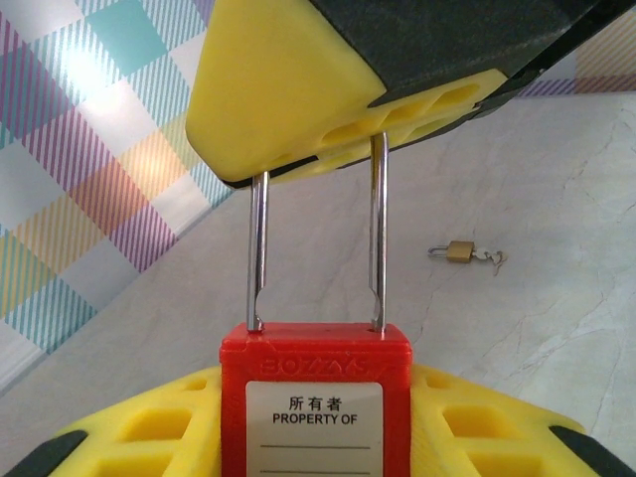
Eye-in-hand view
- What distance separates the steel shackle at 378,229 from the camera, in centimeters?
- 8.8 cm
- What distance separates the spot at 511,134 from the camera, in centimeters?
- 54.8 cm
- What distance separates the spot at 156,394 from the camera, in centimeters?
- 7.6 cm
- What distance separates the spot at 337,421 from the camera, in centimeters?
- 7.5 cm
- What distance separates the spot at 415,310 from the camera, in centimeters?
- 38.7 cm
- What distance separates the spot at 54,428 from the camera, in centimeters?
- 45.1 cm
